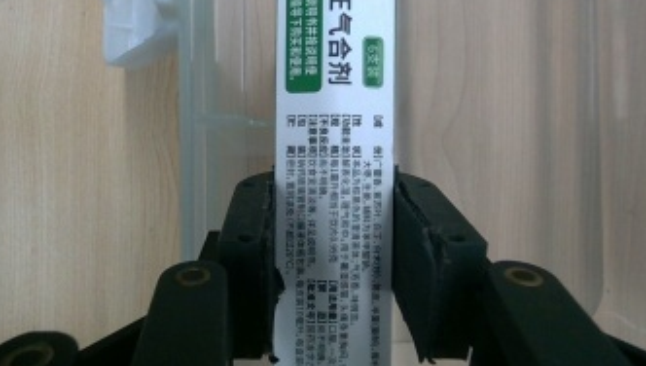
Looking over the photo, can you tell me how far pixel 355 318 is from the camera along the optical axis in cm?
9.7

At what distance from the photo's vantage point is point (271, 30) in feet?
0.672

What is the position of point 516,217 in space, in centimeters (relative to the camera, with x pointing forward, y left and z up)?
(21.5, -9.5, -1.7)

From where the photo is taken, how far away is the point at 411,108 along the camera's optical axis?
8.29 inches

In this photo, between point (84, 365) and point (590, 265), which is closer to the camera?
point (84, 365)

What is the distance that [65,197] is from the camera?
194 mm

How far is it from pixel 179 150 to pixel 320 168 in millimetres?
125

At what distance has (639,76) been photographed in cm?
22.2

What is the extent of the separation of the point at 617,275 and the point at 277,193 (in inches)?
8.02

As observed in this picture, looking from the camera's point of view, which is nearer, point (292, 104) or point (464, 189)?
point (292, 104)

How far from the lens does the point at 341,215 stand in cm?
9.6

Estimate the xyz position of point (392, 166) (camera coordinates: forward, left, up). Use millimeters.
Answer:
(96, -15, 4)

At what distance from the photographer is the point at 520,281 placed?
7.3cm

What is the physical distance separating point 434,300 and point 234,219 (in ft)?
0.131

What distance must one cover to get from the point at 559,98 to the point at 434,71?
0.064 metres

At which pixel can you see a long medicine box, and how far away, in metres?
[335, 143], 0.096 metres

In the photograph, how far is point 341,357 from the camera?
97 mm

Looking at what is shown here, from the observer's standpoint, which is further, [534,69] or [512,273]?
[534,69]
